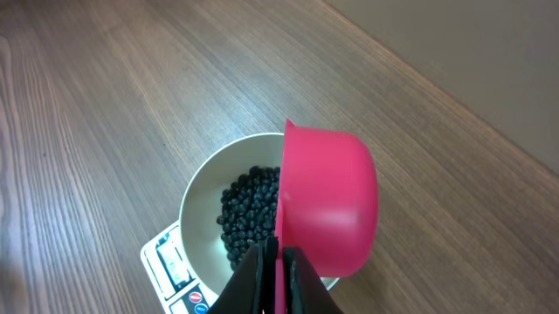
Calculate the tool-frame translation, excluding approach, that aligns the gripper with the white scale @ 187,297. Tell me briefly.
Approximately 10.1 cm to the left and 20.3 cm down.
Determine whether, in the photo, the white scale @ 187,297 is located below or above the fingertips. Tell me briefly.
In the photo, the white scale @ 187,297 is below the fingertips.
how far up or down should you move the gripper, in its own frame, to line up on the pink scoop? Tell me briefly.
Target offset 0.3 cm up.
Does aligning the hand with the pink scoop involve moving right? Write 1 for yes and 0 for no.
1
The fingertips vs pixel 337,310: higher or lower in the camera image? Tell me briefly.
In the camera image, the fingertips appear higher than pixel 337,310.
